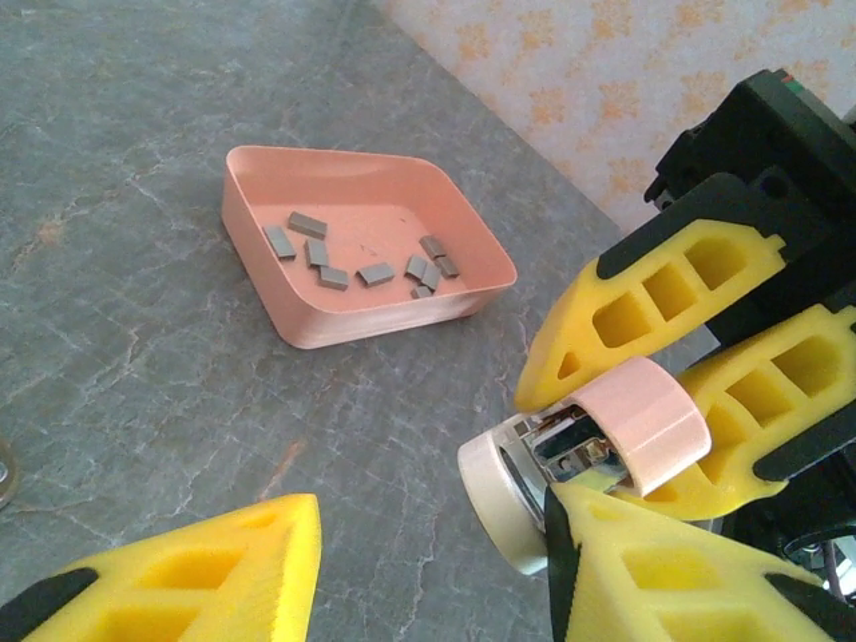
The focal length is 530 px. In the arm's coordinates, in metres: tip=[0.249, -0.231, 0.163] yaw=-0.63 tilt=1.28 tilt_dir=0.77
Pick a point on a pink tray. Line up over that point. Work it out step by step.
Pink tray: at (379, 203)
Going straight down, the gripper lands: below the image
Offset right in the image ≈ 0.034 m
Offset up in the image ≈ 0.320 m
Image right, in the arm's axes = (cos(yaw), sin(yaw)) = (cos(-0.63), sin(-0.63)) = (0.808, -0.589)
Image up, in the arm's axes = (-sin(yaw), cos(yaw)) = (0.589, 0.808)
Move = offset right × image right + offset up × image up = 0.034 × (0.808, -0.589) + 0.320 × (0.589, 0.808) = (0.216, 0.239) m
Goal = tip + move = (0.249, -0.231) + (0.216, 0.239) = (0.465, 0.008) m
Distance to move = √(0.216² + 0.239²) = 0.322 m
Lined up already (within 0.02 m)? 0.322 ≥ 0.02, so no
